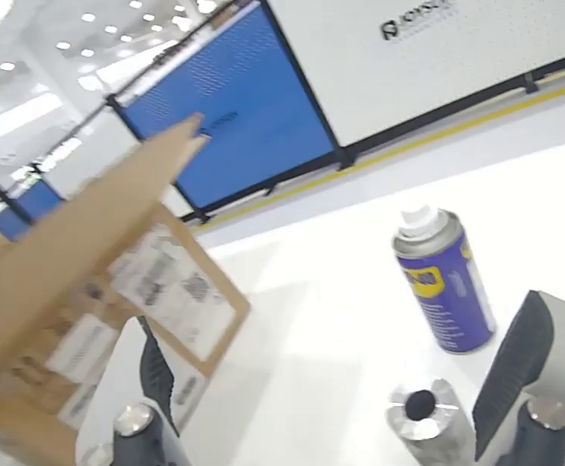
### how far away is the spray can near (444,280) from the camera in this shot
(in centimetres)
About 20.6 centimetres from the camera.

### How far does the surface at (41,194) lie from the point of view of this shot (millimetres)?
3819 millimetres from the camera.

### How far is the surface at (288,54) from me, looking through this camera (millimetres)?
I'd estimate 2423 millimetres.

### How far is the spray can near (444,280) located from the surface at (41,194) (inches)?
Looks like 169.5 inches.

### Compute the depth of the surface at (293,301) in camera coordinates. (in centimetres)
It's 40.9 centimetres away.

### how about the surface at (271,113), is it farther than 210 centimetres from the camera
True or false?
True.

